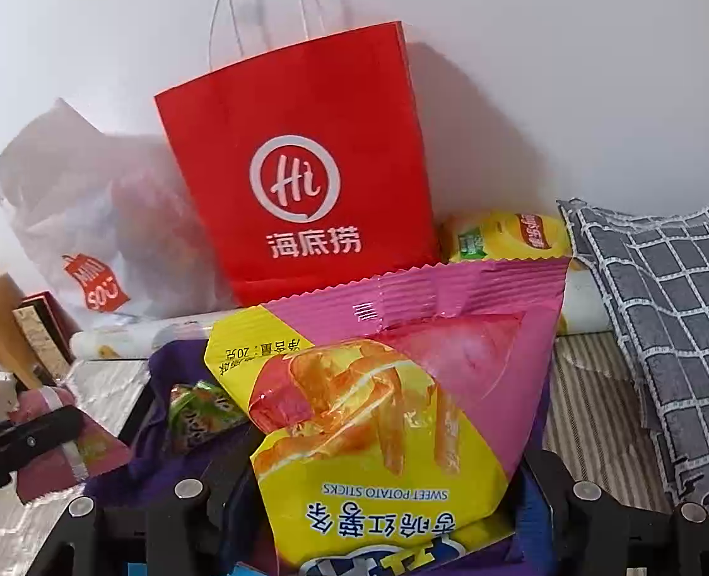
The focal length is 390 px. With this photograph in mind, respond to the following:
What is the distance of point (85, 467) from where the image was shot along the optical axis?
15.9cm

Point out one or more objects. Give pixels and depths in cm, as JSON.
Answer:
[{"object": "yellow-and-pink sweet potato stick bag", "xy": [380, 421], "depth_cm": 7.4}]

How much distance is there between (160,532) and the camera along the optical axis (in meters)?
0.06

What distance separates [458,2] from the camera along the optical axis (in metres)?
0.30

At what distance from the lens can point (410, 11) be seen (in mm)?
311

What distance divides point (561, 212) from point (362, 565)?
429 millimetres

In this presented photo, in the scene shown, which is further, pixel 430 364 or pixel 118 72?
pixel 118 72

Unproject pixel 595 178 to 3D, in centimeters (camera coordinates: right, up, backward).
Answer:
(27.8, 13.4, -38.0)

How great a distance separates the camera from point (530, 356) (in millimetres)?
79

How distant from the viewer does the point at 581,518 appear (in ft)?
0.19

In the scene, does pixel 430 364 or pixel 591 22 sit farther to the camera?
pixel 591 22

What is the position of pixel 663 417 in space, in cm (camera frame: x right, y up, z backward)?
(20.1, -8.2, -18.4)

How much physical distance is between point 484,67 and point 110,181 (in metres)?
0.41

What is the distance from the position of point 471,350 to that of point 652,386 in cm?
21.9

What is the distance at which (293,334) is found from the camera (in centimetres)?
9.7

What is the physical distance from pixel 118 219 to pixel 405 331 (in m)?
0.39

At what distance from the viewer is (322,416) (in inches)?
3.15
